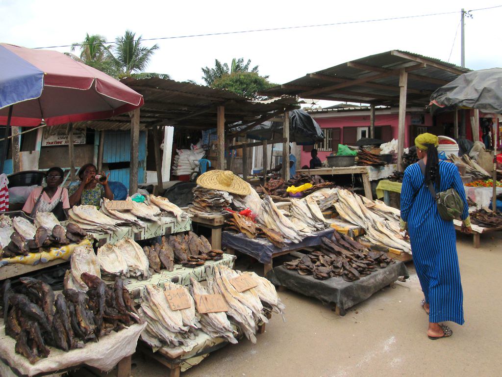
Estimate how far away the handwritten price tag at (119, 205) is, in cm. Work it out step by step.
Endpoints: (106, 206), (132, 205)
True size ≈ 33.9 cm
Size in pixels = √((132 − 106)² + (206 − 205)²) = 26 px
Focal length ≈ 370 px
Distance = focal length × true size / size in pixels = 370 × 33.9 / 26 = 482.4 cm
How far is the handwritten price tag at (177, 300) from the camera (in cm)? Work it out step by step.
Endpoints: (167, 301), (189, 296)
True size ≈ 20.0 cm
Size in pixels = √((189 − 167)² + (301 − 296)²) = 23 px
Distance = focal length × true size / size in pixels = 370 × 20.0 / 23 = 321.7 cm
